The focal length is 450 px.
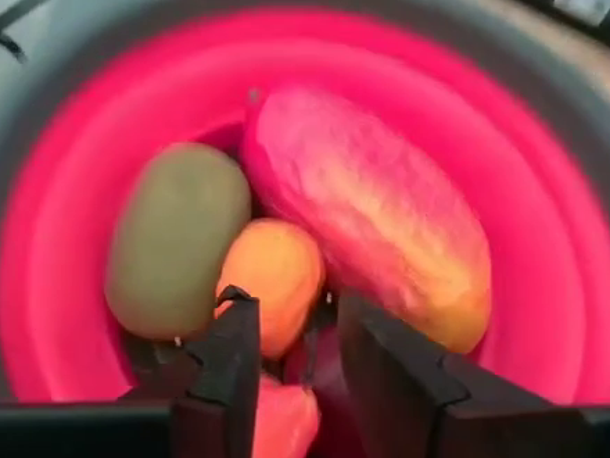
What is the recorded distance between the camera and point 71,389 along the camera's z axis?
117 millimetres

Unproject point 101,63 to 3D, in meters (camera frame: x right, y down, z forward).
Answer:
(-0.067, -0.055, 0.141)

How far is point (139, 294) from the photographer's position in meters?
0.137

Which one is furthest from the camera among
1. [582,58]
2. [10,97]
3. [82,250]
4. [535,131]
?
[582,58]

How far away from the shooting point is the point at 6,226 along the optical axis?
11.6 centimetres

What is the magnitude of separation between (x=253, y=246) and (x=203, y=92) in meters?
0.067

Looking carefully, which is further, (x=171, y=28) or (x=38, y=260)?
(x=171, y=28)

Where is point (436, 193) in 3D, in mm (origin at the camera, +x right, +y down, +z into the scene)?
(43, -12, 157)

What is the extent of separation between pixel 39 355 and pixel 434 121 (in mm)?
158

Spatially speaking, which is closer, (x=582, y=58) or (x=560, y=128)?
(x=560, y=128)

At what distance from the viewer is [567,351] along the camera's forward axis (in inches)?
5.63

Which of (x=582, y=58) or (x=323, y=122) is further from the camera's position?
(x=582, y=58)

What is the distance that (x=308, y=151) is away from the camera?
151 millimetres

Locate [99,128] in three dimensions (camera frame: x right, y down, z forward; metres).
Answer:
(-0.072, -0.035, 0.148)

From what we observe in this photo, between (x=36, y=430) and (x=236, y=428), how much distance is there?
0.037m

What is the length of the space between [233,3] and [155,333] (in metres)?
0.119

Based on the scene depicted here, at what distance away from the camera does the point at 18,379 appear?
10.3 centimetres

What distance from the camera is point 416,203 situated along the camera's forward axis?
0.495 ft

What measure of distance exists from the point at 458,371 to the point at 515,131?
12.3 cm

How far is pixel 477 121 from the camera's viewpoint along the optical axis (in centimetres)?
17.4

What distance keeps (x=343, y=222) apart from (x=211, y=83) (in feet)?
0.250

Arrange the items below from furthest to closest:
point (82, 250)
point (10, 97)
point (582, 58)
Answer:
point (582, 58)
point (82, 250)
point (10, 97)

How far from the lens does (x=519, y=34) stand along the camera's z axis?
159 millimetres
